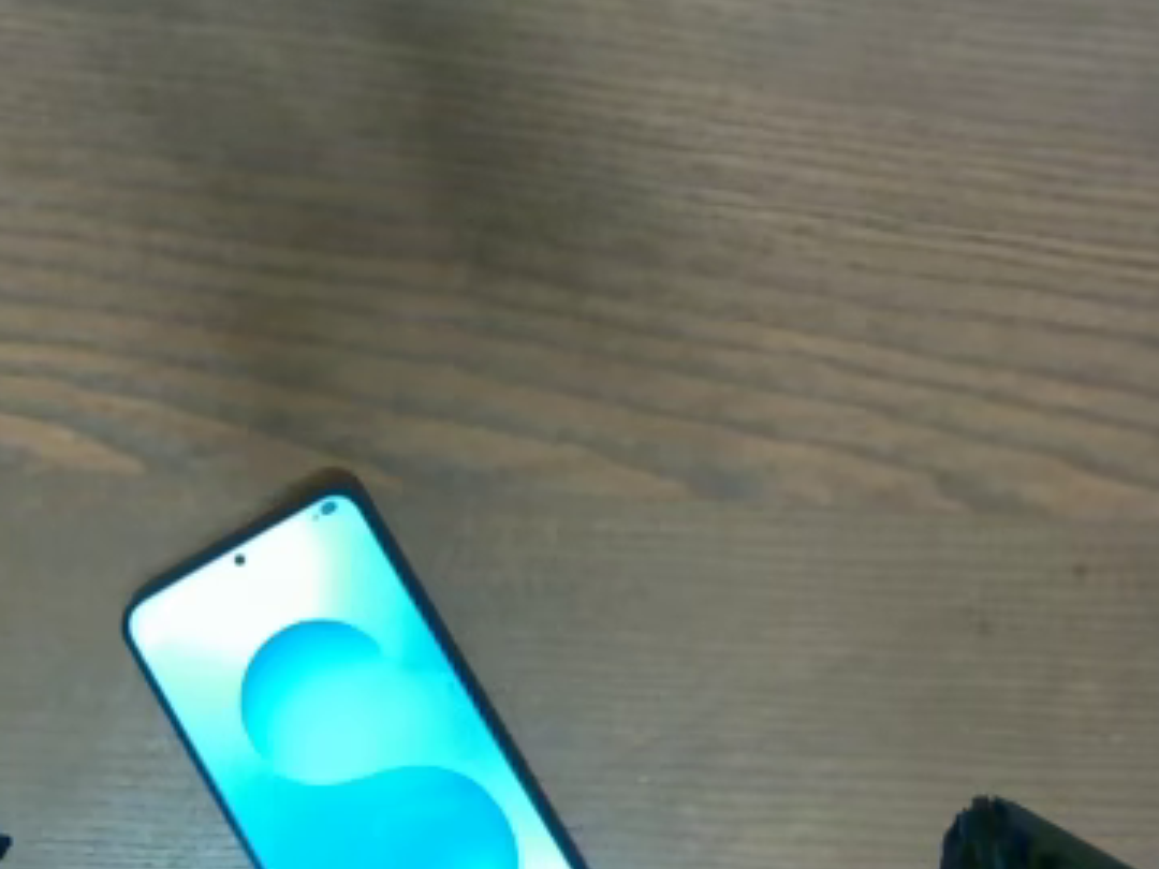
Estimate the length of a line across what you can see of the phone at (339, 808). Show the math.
Physical size ≈ 7.6 cm
Edges: (251, 861), (495, 718)
Size in pixels = √((495 − 251)² + (861 − 718)²) = 283 px
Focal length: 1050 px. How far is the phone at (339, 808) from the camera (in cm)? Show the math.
Distance = focal length × physical size ÷ size in pixels = 1050 × 7.6 ÷ 283 = 28.2 cm
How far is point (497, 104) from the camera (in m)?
0.327
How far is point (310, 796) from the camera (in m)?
0.283
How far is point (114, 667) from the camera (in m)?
0.290
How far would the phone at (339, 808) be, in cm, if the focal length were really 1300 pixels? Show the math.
Distance = focal length × physical size ÷ size in pixels = 1300 × 7.6 ÷ 283 = 34.9 cm
